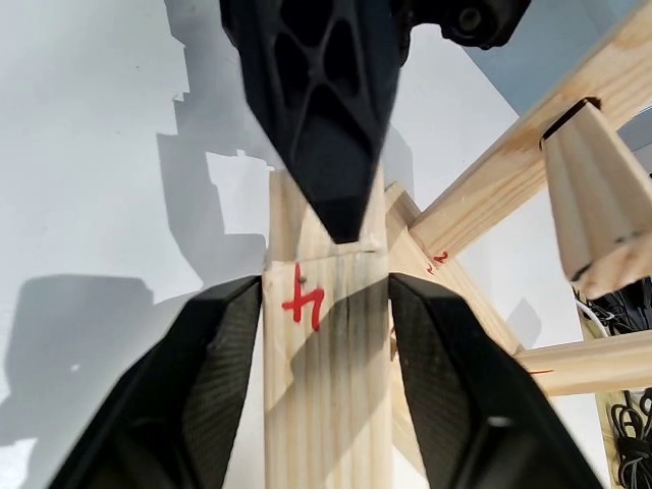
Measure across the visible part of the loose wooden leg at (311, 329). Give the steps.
Physical size: about 3.7 cm
Endpoints: (264, 330), (389, 329)
Size in the image = sqrt((389 - 264)^2 + (330 - 329)^2) = 125 px
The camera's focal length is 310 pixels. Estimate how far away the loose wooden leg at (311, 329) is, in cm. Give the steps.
Distance = focal length * physical size / size in the image = 310 * 3.7 / 125 = 9.2 cm
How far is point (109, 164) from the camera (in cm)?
14.2
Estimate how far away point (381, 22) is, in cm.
6.1
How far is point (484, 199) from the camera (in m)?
0.186
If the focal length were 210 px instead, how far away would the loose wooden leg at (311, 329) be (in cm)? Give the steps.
Distance = focal length * physical size / size in the image = 210 * 3.7 / 125 = 6.2 cm
